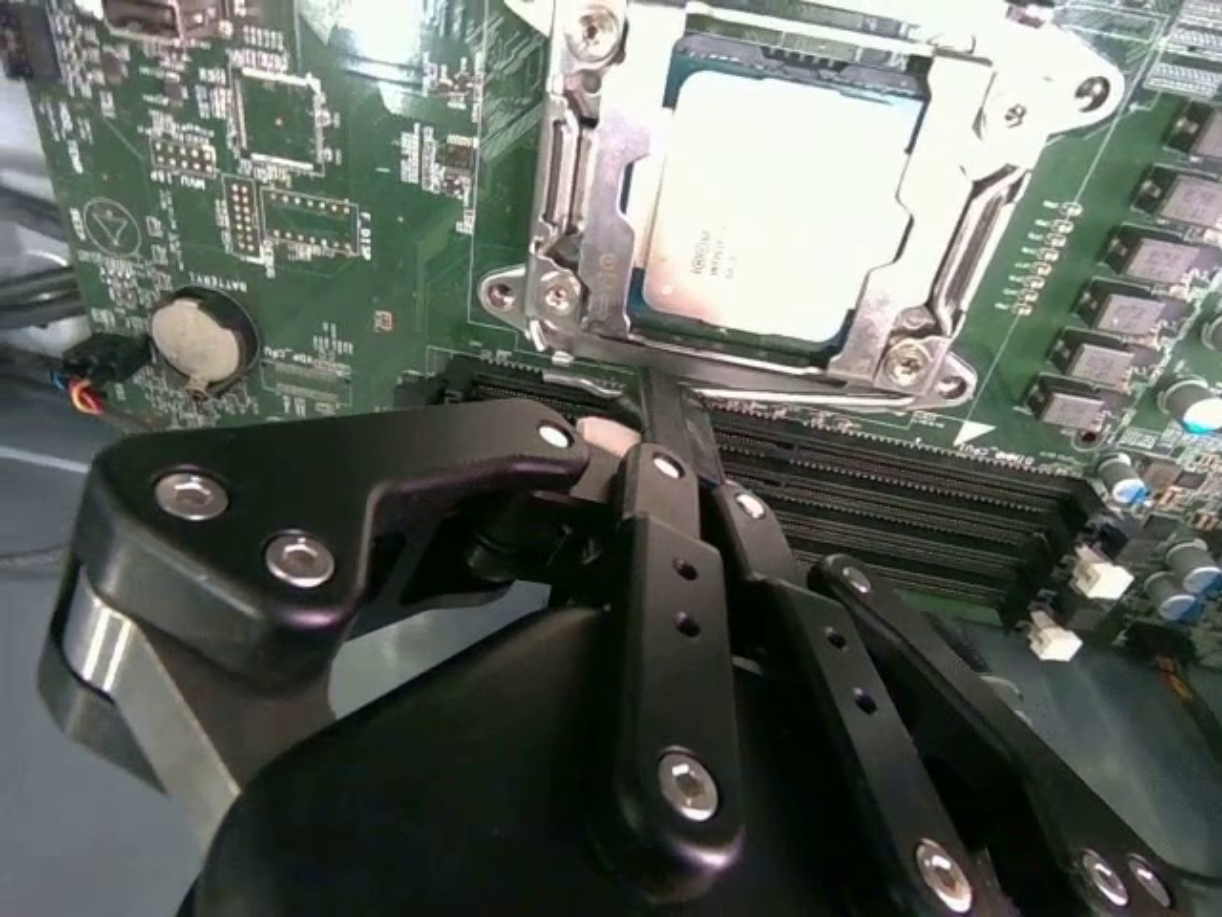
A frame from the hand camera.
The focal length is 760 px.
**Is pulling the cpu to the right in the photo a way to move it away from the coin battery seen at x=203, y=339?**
Yes

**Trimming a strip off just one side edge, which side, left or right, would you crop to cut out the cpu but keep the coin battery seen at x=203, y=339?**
Right

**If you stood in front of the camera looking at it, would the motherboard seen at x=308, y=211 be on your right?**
Yes

